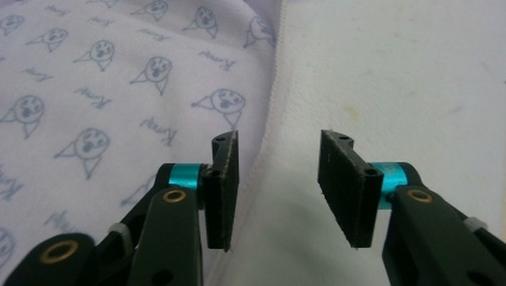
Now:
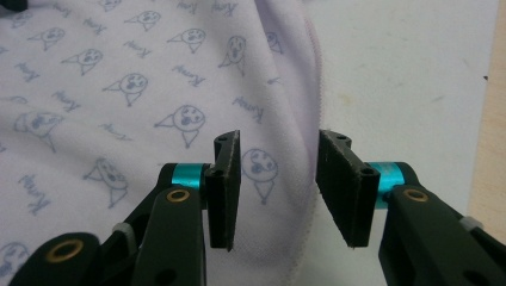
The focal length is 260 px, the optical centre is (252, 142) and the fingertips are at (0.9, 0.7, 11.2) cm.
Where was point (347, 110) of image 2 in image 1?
[355, 124]
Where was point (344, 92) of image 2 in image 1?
[350, 103]
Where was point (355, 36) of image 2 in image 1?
[359, 38]
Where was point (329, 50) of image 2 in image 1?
[332, 55]
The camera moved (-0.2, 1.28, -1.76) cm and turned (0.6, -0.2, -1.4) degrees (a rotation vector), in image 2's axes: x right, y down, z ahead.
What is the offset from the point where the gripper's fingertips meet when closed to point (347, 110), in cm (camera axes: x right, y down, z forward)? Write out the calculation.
Match in image 1: (355, 124)
Lens distortion: small
Without the rotation = (355, 124) rotated by (-0.6, 0.2, 1.4) degrees = (356, 129)
Disparity in y = 129 − 110 = 19 px
Pixels from centre = 129 − 142 = -13 px
Depth = (focal length × move down − pixels from centre × move ahead) ÷ disparity = (260 × 1.28 − (-13) × (-1.76)) ÷ 19 = (332.8 − 22.88) ÷ 19 = 309.92 ÷ 19 = 16.3 cm
Right of the camera = (x − centre x) × depth ÷ focal length = (347 − 252) × 16.3 ÷ 260 = 6.0 cm
Down from the camera = (y − centre y) × depth ÷ focal length = (110 − 142) × 16.3 ÷ 260 = -2.0 cm
From the fingertips = (right, down, depth) − fingertips = (6.0, -2.0, 16.3) − (0.9, 0.7, 11.2) = (5.1, -2.7, 5.1) cm
Between the fingers? no
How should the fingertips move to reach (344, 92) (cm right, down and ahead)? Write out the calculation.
Match in image 1: (350, 103)
Lens distortion: small
Without the rotation = (350, 103) rotated by (-0.6, 0.2, 1.4) degrees = (352, 108)
Disparity in y = 108 − 92 = 16 px
Pixels from centre = 108 − 142 = -34 px
Depth = (focal length × move down − pixels from centre × move ahead) ÷ disparity = (260 × 1.28 − (-34) × (-1.76)) ÷ 16 = (332.8 − 59.84) ÷ 16 = 272.96 ÷ 16 = 17.1 cm
Right of the camera = (x − centre x) × depth ÷ focal length = (344 − 252) × 17.1 ÷ 260 = 6.1 cm
Down from the camera = (y − centre y) × depth ÷ focal length = (92 − 142) × 17.1 ÷ 260 = -3.3 cm
From the fingertips = (right, down, depth) − fingertips = (6.1, -3.3, 17.1) − (0.9, 0.7, 11.2) = (5.2, -4.0, 5.9) cm
Between the fingers? no
